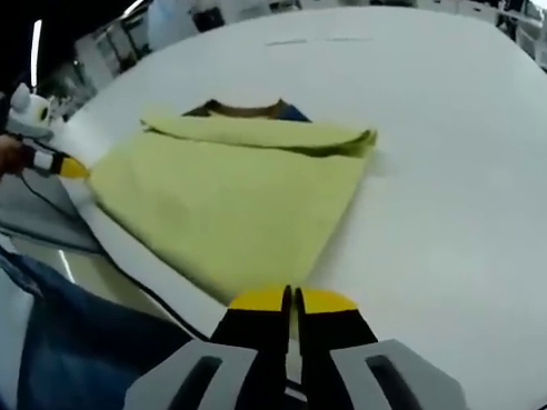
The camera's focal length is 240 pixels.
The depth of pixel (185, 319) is 15.2 centimetres.
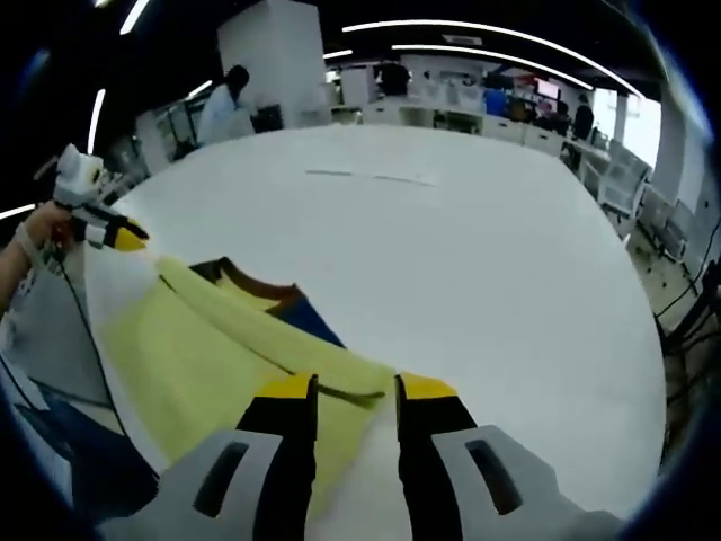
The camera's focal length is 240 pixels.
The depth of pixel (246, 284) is 25.6 centimetres.
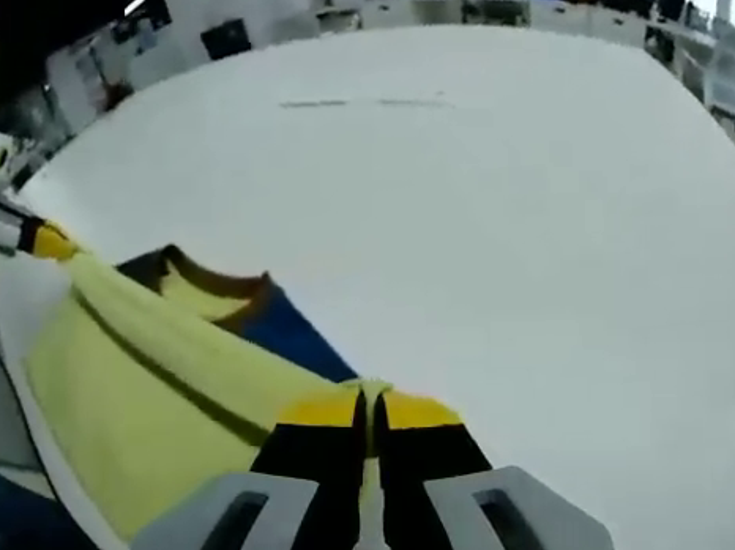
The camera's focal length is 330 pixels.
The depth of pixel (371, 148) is 33.0 centimetres.
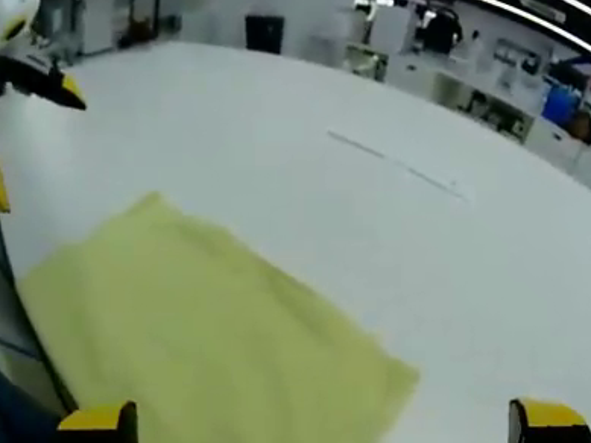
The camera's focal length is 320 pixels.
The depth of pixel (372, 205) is 43.1 centimetres.
